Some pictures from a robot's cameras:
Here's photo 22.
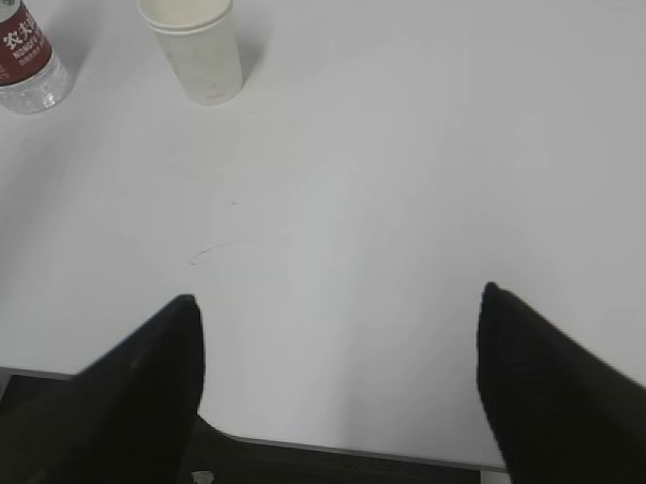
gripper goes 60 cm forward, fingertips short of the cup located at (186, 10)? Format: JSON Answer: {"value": false}
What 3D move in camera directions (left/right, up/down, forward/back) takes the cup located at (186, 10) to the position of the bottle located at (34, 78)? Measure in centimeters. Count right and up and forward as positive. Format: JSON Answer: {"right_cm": -13.2, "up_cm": -5.6, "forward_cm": 0.7}
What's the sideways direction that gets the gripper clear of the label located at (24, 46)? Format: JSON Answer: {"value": "right"}
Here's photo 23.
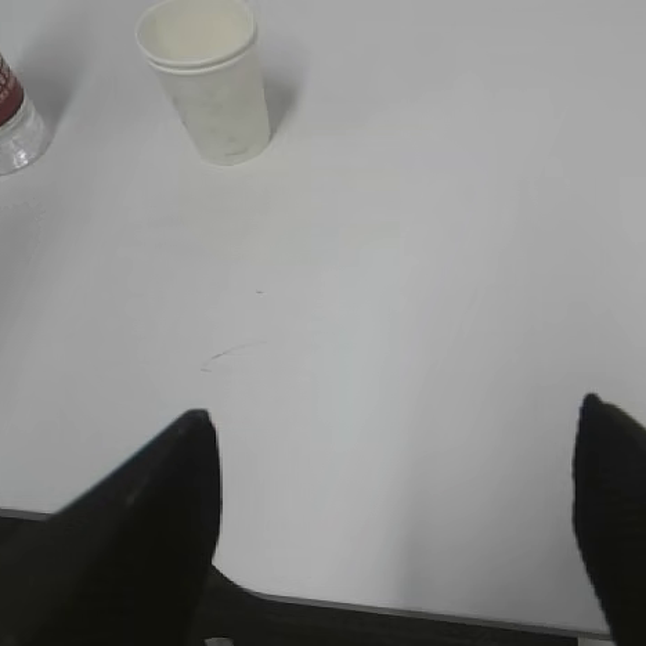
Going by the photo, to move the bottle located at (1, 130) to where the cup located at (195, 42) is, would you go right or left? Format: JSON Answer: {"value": "right"}
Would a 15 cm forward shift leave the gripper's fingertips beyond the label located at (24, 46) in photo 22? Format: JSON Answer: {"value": false}
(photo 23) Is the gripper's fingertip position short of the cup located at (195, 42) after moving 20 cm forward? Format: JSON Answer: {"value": true}
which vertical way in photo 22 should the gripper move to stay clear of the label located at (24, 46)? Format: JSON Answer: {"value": "down"}
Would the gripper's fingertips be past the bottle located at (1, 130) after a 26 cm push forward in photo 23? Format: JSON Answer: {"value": false}
